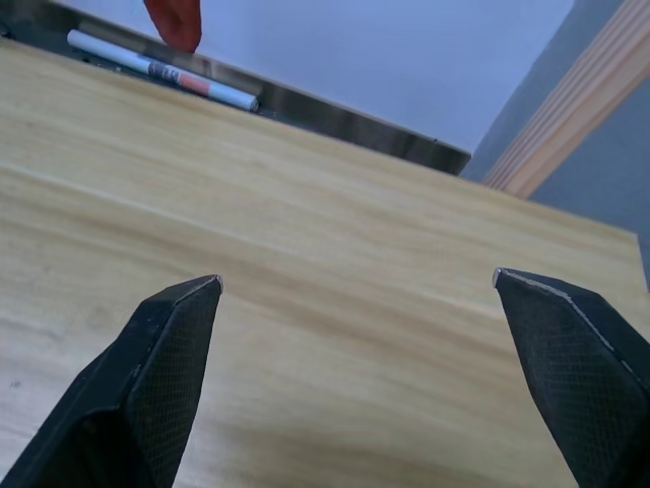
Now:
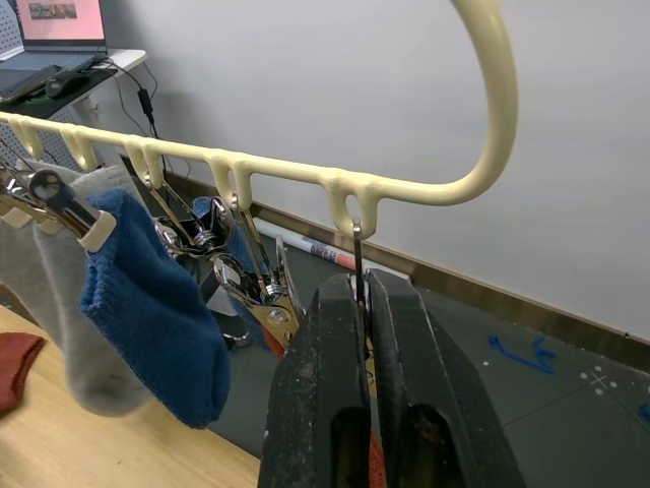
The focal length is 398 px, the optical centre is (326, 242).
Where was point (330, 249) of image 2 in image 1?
[171, 69]
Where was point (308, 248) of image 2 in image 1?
[144, 68]
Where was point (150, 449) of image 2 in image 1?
out of view
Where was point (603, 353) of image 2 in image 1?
[422, 164]
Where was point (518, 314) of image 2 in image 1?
[357, 133]
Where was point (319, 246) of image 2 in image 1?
[158, 65]
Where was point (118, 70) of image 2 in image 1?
out of view
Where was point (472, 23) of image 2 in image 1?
out of view
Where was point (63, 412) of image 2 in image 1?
out of view
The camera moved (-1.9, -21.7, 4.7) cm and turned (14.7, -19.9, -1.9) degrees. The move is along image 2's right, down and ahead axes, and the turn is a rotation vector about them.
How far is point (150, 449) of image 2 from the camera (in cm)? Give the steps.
Match in image 1: out of view, so can't triangulate
Depth ≈ 32.1 cm
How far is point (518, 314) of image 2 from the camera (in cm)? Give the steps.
Match in image 1: (357, 133)
Lens distortion: small
Corrected for the turn = (357, 133) rotated by (-14.7, 19.9, 1.9) degrees = (505, 237)
Disparity in y = 237 - 314 = -77 px
Pixels from centre = 237 - 242 = -5 px
Depth = (focal length × move down - pixels from centre × move ahead) / disparity = (398 × (-21.7) - (-5) × 4.7) / (-77) = (-8636.6 - (-23.5)) / (-77) = -8613.1 / (-77) = 111.9 cm
